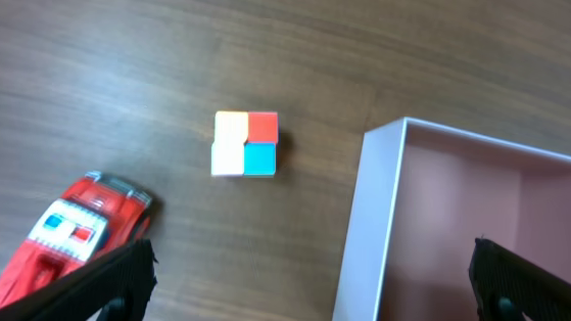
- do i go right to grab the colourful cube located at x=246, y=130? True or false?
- false
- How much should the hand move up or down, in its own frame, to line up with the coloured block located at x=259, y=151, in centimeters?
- 5.4 centimeters down
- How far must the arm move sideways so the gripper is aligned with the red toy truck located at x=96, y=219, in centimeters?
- 15.9 centimeters to the left
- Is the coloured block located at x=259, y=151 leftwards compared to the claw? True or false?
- true
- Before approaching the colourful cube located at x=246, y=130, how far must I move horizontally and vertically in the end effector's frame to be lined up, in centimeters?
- 5.4 centimeters to the left, 3.9 centimeters down
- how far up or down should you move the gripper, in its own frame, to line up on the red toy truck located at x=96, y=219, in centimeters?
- 8.7 centimeters down
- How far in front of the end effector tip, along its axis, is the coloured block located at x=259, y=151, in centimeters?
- 16.2 centimeters
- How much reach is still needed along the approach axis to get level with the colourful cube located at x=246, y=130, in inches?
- 6.6 inches
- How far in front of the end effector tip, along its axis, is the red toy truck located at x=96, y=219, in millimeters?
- 118 millimeters
